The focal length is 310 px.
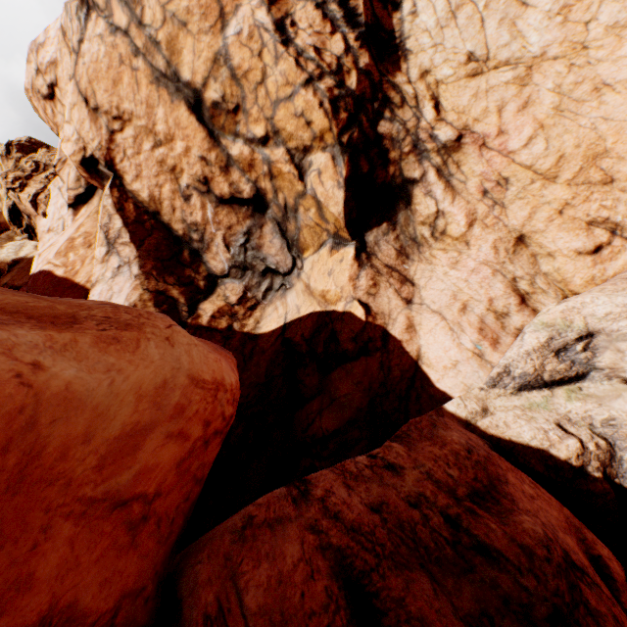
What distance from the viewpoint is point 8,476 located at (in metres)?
2.89

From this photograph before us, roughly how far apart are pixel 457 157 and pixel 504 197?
7.40 feet

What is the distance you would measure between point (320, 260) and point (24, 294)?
9.77 m

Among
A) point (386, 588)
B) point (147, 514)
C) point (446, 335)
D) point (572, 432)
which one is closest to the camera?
point (386, 588)

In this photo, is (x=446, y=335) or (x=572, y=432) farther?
(x=446, y=335)

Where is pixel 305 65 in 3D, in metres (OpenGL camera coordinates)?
(-0.29, 8.63, -10.90)

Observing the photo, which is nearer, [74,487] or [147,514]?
[74,487]

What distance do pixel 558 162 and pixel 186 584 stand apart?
15187 mm

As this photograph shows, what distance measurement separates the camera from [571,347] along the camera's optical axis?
7.41 metres

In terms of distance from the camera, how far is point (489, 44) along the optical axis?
11.7 meters

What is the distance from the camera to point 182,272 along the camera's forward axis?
49.2ft

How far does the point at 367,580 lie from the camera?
4316mm

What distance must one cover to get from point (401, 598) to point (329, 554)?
1118 millimetres

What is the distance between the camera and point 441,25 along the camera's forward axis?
1195 centimetres

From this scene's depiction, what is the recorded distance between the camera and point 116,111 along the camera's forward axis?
14.1m

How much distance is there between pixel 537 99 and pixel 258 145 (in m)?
10.3

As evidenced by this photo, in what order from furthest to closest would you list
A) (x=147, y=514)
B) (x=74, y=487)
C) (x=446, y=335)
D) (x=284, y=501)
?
1. (x=446, y=335)
2. (x=284, y=501)
3. (x=147, y=514)
4. (x=74, y=487)

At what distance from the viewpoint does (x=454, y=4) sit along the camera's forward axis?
11852mm

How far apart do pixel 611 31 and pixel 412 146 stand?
23.6ft

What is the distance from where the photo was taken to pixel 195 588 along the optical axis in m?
5.04

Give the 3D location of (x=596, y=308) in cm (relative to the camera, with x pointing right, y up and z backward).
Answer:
(651, 12, -722)

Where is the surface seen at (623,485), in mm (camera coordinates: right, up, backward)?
(6765, -3751, -6840)

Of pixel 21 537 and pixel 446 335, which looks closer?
pixel 21 537
